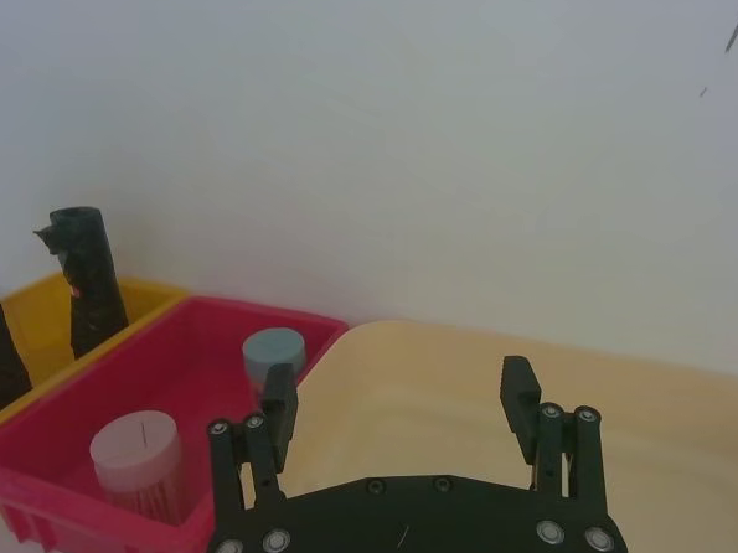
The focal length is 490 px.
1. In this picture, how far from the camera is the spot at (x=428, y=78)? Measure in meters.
about 0.359 meters
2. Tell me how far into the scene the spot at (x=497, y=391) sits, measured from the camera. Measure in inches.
about 16.6 inches
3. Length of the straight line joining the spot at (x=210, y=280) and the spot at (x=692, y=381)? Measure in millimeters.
about 446 millimeters
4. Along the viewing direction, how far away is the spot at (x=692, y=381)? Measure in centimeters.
about 36.2 centimeters
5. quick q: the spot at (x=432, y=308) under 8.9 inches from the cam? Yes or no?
no
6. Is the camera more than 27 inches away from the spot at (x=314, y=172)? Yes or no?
no
